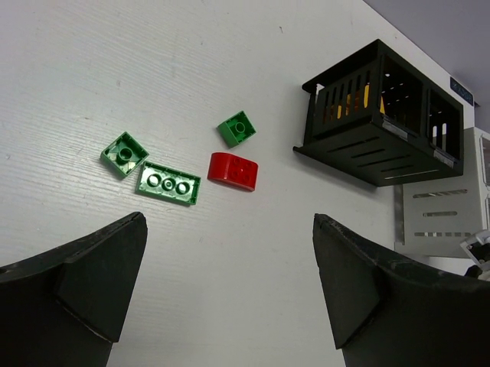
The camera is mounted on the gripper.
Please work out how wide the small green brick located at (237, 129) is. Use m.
0.039 m
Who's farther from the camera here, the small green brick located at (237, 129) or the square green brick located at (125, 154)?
the small green brick
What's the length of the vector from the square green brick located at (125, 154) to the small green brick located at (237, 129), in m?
0.137 m
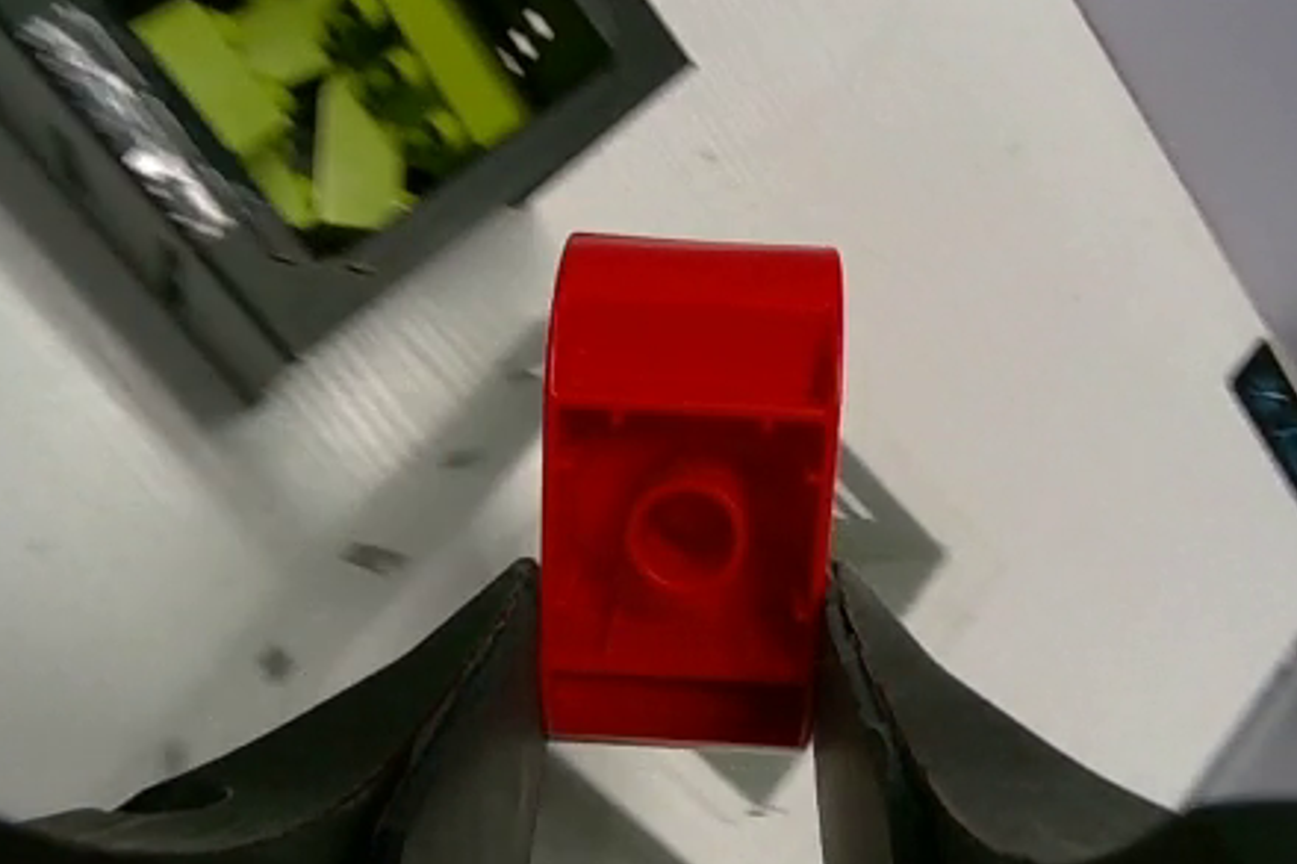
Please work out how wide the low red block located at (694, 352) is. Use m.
0.031 m
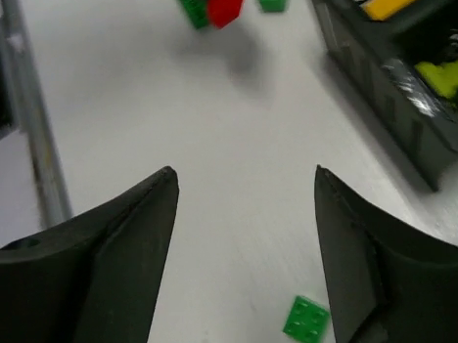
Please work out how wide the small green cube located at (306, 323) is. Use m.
0.031 m
